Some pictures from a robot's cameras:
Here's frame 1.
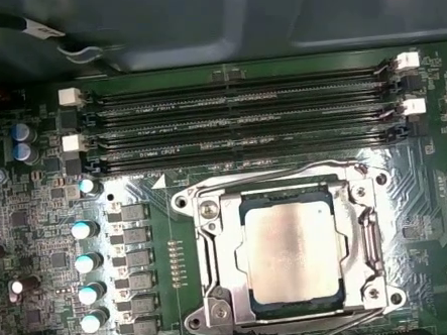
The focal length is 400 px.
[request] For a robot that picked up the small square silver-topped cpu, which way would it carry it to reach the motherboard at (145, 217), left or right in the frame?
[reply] left
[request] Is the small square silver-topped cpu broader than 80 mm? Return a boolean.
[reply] false
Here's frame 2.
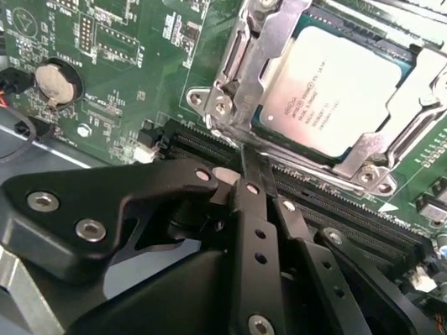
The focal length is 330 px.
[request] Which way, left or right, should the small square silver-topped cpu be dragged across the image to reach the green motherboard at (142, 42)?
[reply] left
